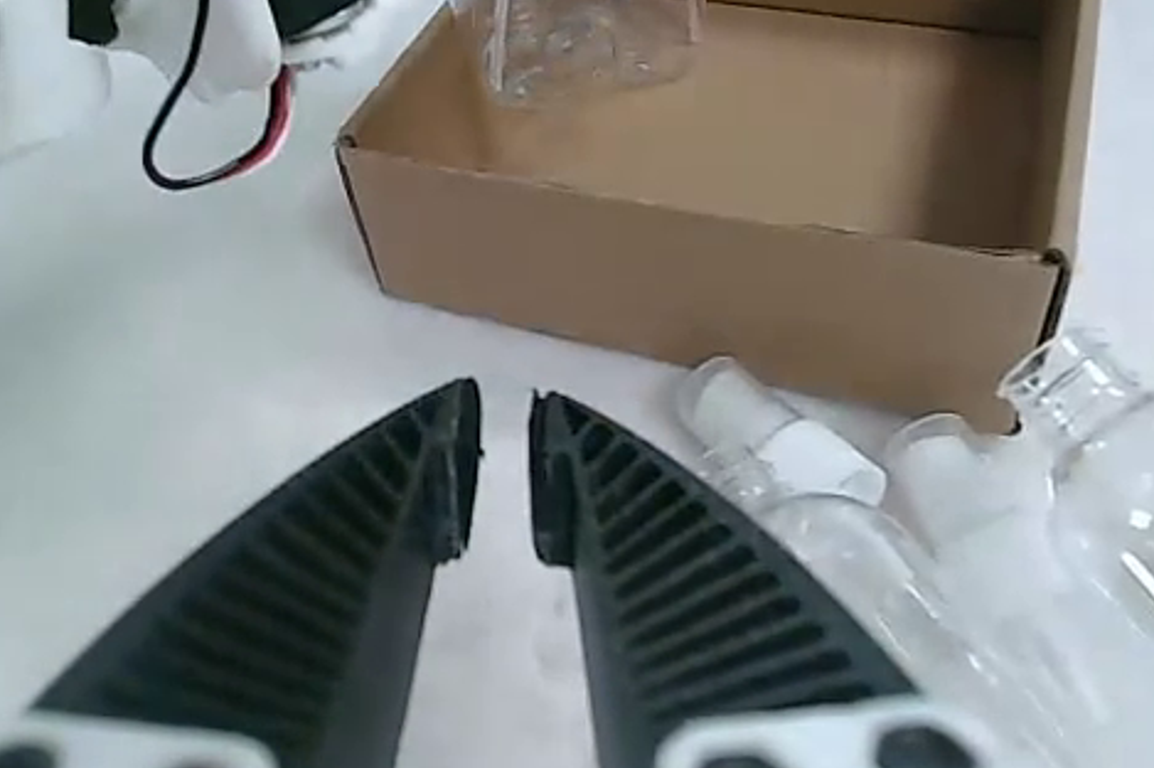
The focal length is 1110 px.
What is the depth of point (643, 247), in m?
0.230
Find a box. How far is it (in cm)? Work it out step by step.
Location: (734, 281)
Endpoints: (382, 81), (1084, 159)
Span in the image = √((1084 - 382)² + (159 - 81)²) = 706 px
True span ≈ 15.2 cm
Distance = focal length × true span / span in the image = 1110 × 15.2 / 706 = 23.9 cm
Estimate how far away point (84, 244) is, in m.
0.299
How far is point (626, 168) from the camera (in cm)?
30.2
